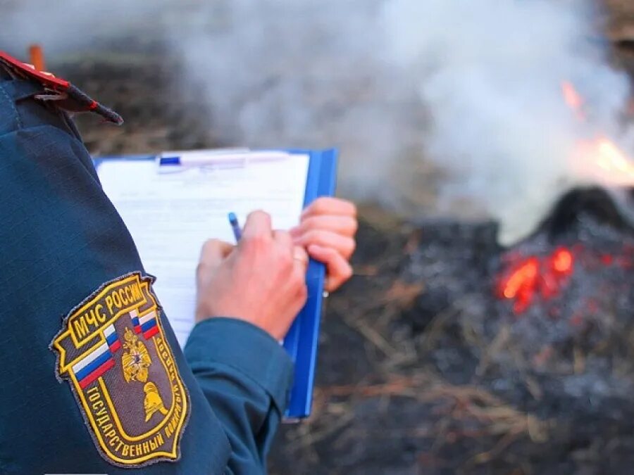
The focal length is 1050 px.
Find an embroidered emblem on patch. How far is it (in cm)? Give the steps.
Location: (124, 372)
Edges: (103, 285), (148, 464)
Span in pixels = sqrt((148 - 103)^2 + (464 - 285)^2) = 185 px
True span: about 12.3 cm
Distance = focal length * true span / span in pixels = 1050 * 12.3 / 185 = 69.8 cm
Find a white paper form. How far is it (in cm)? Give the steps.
Location: (196, 214)
Edges: (134, 241), (308, 167)
Span in pixels = sqrt((308 - 134)^2 + (241 - 167)^2) = 189 px
True span: about 18.7 cm
Distance = focal length * true span / span in pixels = 1050 * 18.7 / 189 = 103.9 cm
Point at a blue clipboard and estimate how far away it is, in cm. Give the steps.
Location: (315, 283)
Edges: (285, 150), (308, 414)
Span in pixels = sqrt((308 - 285)^2 + (414 - 150)^2) = 265 px
True span: about 23.8 cm
Distance = focal length * true span / span in pixels = 1050 * 23.8 / 265 = 94.3 cm
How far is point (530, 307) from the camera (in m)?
1.456
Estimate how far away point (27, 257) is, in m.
0.667
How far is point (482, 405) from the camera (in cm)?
135.5
